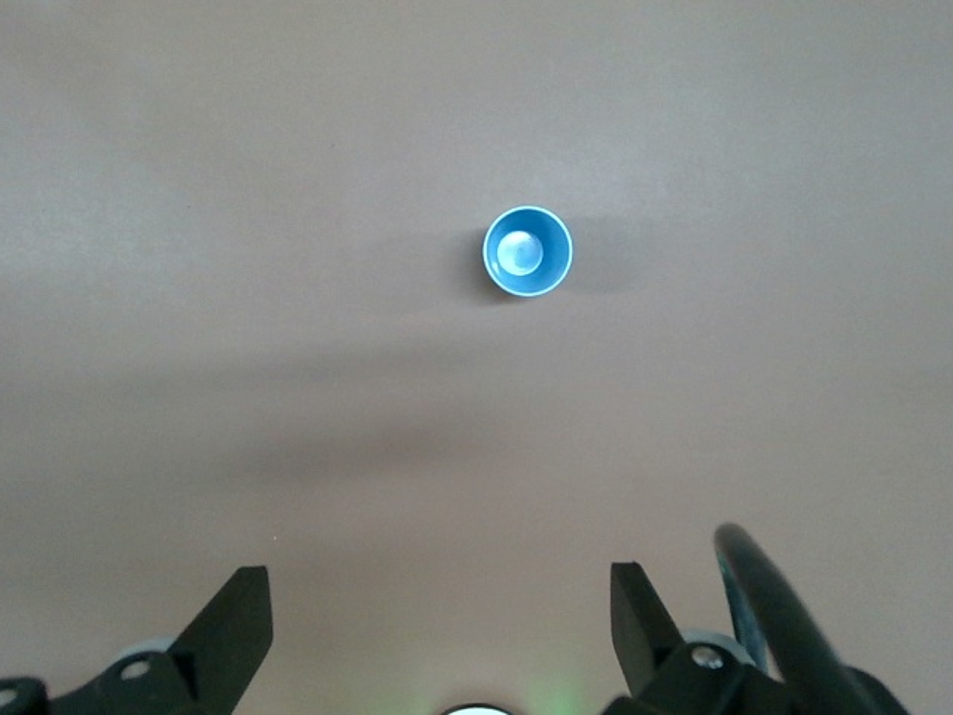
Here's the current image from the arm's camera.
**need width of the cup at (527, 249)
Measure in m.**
~0.088 m

